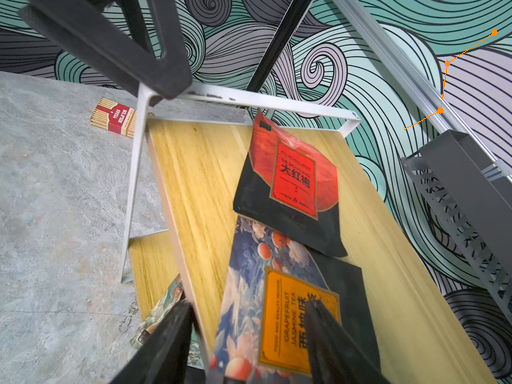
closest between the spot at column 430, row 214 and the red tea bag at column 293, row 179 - The red tea bag at column 293, row 179
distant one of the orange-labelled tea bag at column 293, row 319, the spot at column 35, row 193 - The spot at column 35, row 193
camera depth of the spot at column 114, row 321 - 320 mm
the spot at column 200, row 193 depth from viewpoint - 113 mm
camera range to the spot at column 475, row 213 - 251 mm
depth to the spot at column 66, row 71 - 468 mm
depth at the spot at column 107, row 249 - 355 mm
